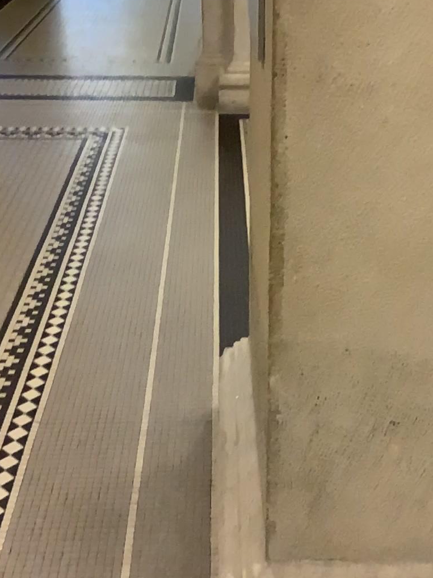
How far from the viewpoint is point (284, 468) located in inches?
63.7

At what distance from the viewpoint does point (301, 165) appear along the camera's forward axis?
4.46 feet

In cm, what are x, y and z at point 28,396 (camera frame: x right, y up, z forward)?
(-55, -31, 272)

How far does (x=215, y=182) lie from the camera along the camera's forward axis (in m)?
4.17

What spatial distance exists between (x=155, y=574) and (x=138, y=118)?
3153 mm

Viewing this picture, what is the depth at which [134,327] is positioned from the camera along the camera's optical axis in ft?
10.0

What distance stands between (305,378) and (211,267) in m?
1.91

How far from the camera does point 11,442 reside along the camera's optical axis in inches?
99.6

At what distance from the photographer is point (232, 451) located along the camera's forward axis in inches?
81.9

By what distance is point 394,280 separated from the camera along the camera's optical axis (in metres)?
1.45

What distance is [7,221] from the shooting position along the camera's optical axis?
3862mm

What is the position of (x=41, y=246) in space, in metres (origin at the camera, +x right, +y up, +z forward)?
(-0.69, 0.17, 3.63)

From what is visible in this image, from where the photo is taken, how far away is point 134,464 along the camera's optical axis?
8.00 feet

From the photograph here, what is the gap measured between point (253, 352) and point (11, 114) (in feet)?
12.4

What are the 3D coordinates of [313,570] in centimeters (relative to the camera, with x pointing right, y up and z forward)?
(18, -52, 171)
